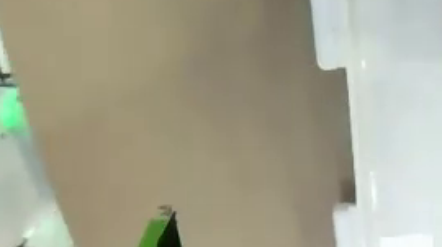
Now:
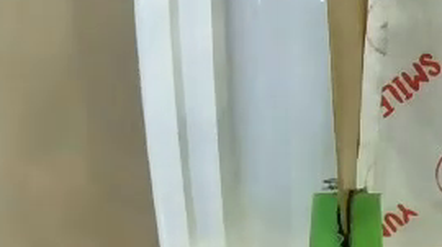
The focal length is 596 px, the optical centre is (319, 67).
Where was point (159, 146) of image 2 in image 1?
out of view
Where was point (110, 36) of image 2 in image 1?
out of view
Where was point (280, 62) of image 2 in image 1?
out of view
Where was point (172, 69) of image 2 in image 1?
out of view
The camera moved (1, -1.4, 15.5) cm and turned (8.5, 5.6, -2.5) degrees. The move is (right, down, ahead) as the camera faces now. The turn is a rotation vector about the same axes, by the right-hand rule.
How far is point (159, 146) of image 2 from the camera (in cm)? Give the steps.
Match in image 1: out of view, so can't triangulate
Estimated depth: about 15.2 cm
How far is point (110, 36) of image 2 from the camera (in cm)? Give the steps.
Match in image 1: out of view, so can't triangulate
Estimated depth: about 17.4 cm
